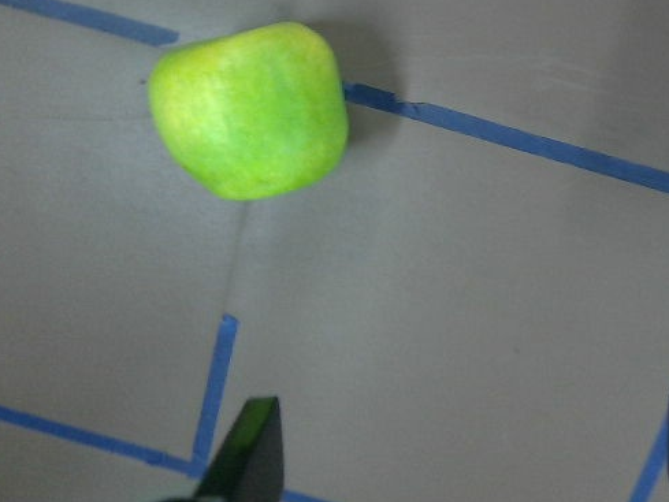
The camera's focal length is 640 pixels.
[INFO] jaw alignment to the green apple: 8.4 centimeters left, then 7.7 centimeters up.
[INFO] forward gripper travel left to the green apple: 10.8 centimeters.
